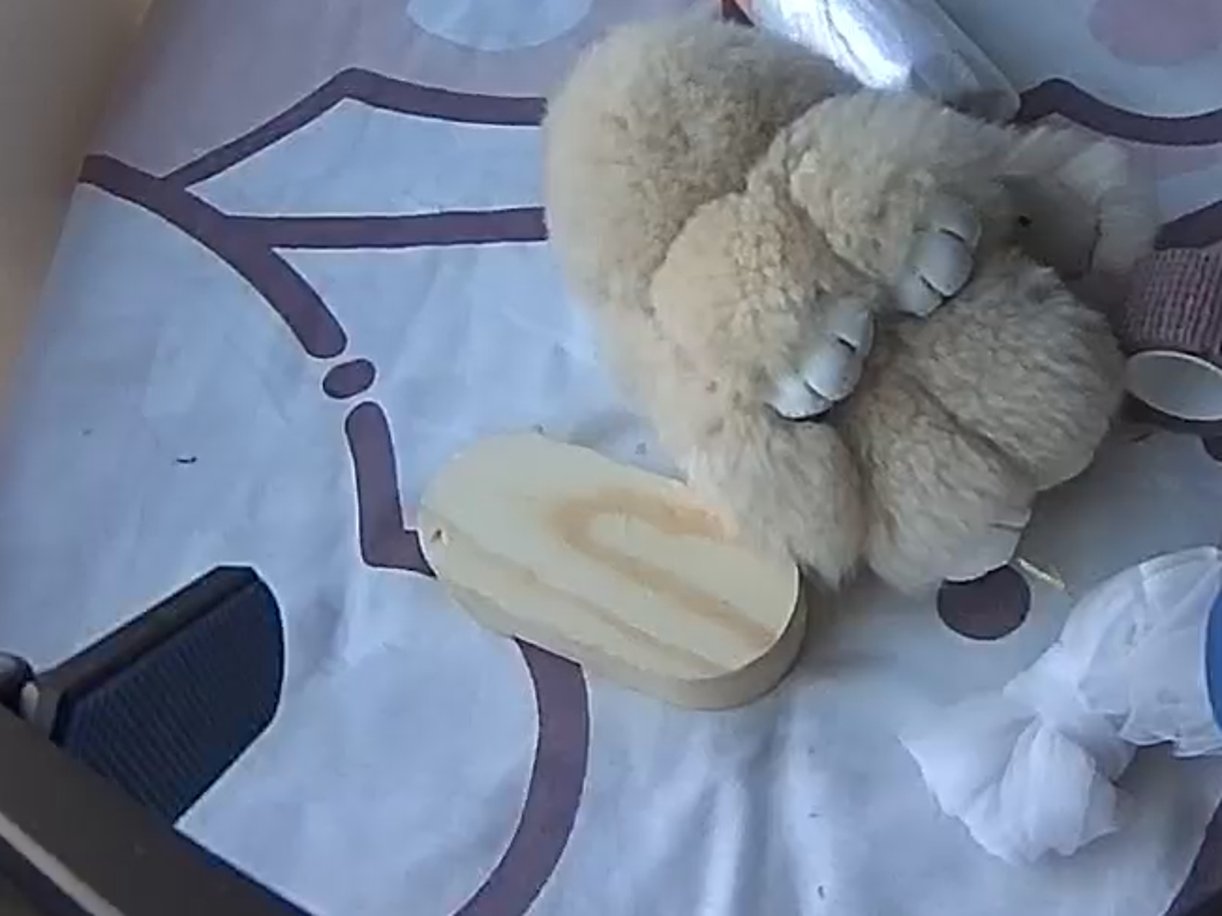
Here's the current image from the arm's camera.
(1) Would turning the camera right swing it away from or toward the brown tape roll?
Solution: toward
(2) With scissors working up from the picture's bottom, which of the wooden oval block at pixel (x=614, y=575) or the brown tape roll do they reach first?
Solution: the wooden oval block
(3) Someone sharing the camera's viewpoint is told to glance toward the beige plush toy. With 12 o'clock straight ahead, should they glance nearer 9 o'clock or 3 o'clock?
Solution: 3 o'clock
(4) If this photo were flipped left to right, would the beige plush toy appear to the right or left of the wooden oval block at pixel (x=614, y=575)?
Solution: left
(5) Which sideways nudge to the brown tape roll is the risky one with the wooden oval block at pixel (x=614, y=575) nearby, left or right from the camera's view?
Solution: left
